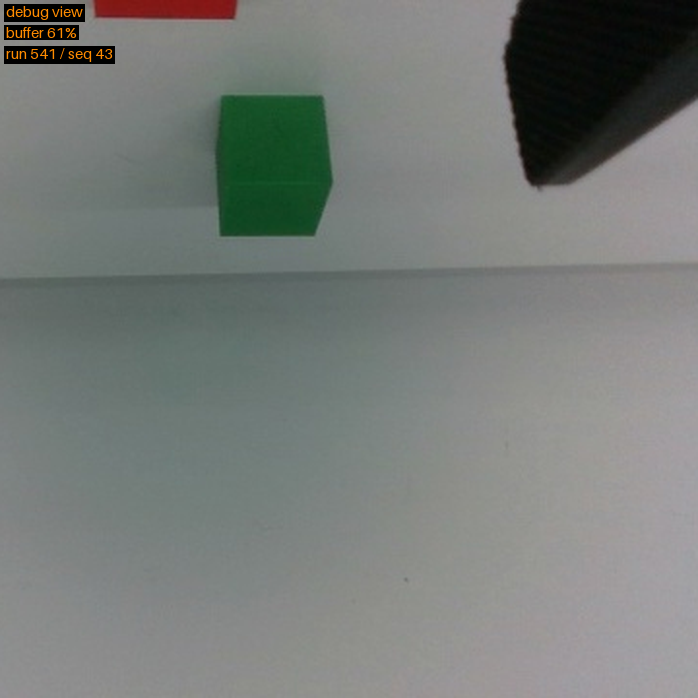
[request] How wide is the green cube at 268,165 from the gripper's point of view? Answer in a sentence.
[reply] The width of the green cube at 268,165 is 0.055 m.
